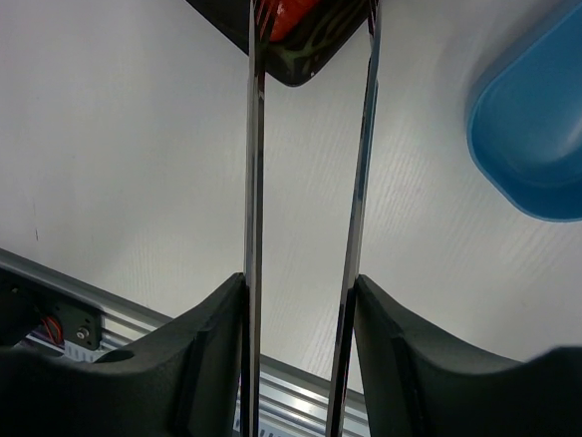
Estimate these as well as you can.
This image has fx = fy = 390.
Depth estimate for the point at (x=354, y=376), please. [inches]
15.3 inches.
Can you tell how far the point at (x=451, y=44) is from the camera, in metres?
I'd say 0.233 metres.
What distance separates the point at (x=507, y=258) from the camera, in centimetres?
The point at (x=507, y=258) sits about 28.6 centimetres away.
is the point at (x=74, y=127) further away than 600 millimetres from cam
no
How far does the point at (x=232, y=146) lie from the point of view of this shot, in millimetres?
Depth: 308 millimetres.
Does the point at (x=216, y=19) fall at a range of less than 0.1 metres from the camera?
no
